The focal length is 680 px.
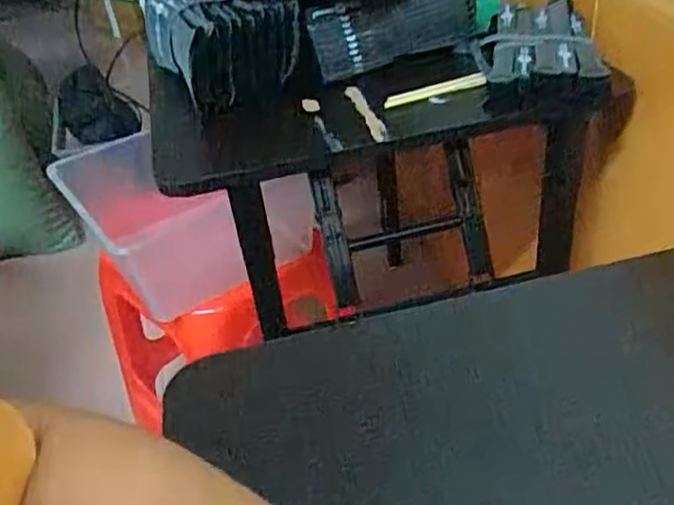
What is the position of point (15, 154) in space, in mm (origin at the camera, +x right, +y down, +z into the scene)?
(-704, -214, 1527)

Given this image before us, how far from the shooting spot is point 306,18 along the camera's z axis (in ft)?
2.38

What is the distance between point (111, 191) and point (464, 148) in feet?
2.52

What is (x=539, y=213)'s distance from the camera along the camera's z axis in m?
0.82

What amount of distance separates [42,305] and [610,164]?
132.1 cm

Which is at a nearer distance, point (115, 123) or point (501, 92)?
point (501, 92)

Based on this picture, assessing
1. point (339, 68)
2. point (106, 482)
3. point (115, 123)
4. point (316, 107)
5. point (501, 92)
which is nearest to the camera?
point (106, 482)

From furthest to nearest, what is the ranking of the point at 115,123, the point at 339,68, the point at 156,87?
the point at 115,123 > the point at 156,87 > the point at 339,68

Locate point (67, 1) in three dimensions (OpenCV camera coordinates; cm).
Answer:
(-90.6, -84.7, 235.1)

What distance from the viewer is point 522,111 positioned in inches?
26.35

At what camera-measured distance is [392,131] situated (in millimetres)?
664

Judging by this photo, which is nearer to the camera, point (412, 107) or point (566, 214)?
point (412, 107)

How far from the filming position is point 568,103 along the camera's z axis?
26.37 inches

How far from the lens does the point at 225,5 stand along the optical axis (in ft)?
2.46

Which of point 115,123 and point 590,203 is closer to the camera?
point 590,203

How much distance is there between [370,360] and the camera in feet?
1.47

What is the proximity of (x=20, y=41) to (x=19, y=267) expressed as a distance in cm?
113.7

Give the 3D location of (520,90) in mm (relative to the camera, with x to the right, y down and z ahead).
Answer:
(178, -156, 649)

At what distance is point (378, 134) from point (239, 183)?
142 millimetres

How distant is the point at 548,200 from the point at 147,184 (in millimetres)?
703

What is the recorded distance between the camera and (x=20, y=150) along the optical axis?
1517 millimetres

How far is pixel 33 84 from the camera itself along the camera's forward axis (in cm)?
141.7

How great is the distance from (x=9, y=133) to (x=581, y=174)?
1.24 m
